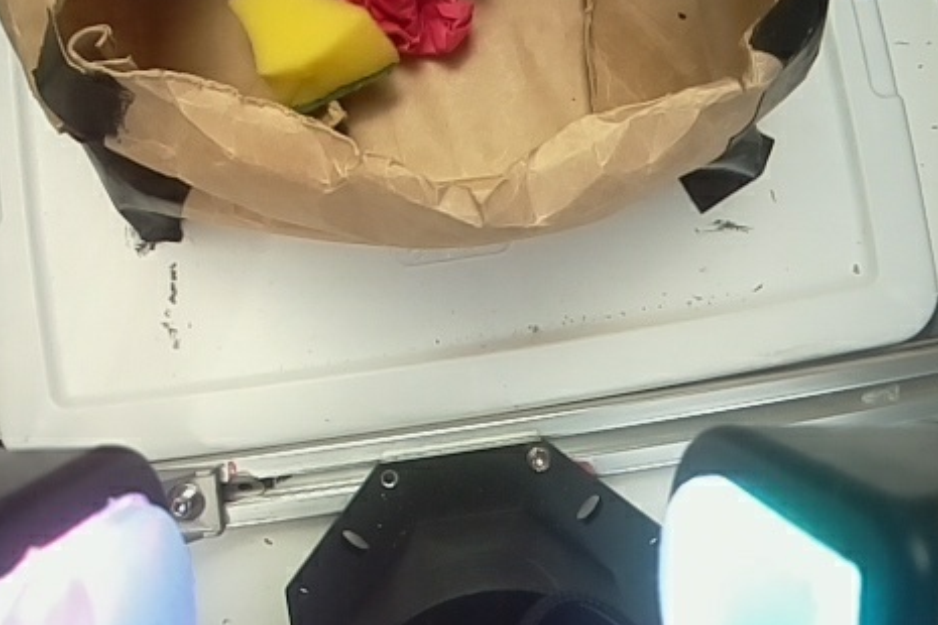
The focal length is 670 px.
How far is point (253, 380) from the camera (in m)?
0.283
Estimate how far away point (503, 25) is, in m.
0.285
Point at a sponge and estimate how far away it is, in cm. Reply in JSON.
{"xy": [313, 35], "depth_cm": 24.1}
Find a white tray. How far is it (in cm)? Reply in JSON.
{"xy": [452, 327], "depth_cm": 28.2}
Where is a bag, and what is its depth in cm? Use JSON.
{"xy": [394, 174], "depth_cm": 15.3}
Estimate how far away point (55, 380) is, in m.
0.286
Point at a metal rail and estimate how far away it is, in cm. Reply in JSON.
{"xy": [634, 436], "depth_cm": 27.7}
